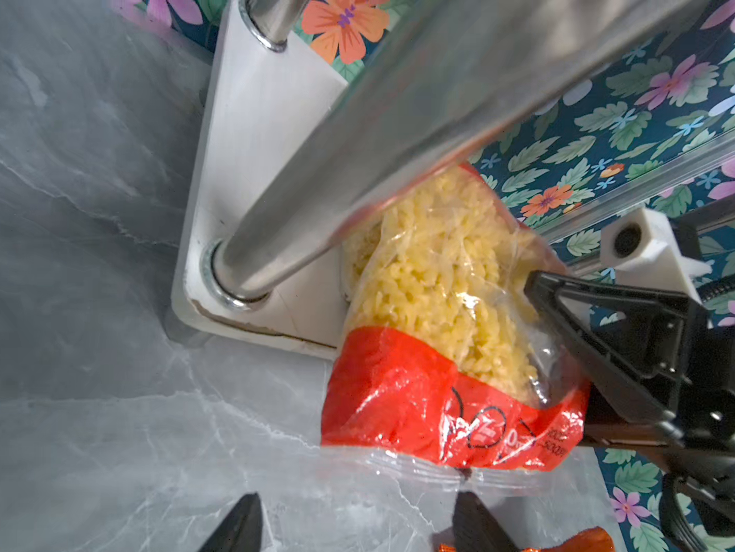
How does the arm need to move the fingertips, in the gripper frame, to reach the red pasta bag located at (449, 333)?
right: 0.035 m / up: 0.015 m / forward: 0.064 m
